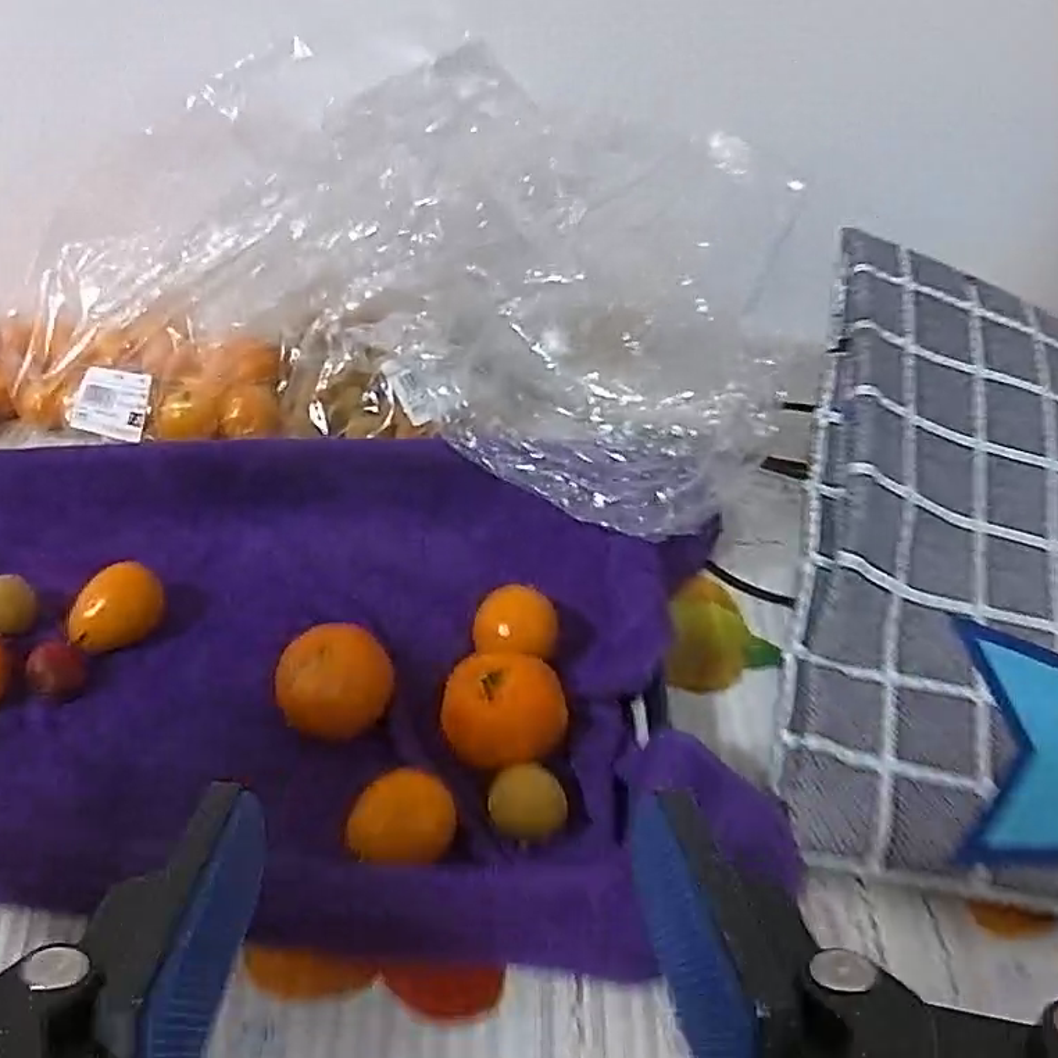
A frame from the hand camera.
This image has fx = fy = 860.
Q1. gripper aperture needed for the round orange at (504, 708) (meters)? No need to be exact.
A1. 0.04 meters

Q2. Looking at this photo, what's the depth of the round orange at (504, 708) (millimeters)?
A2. 271 millimeters

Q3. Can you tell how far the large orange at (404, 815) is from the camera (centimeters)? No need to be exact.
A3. 25 centimeters

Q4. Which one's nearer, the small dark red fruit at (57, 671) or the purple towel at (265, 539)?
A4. the small dark red fruit

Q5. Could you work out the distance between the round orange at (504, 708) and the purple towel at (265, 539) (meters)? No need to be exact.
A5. 0.16 meters

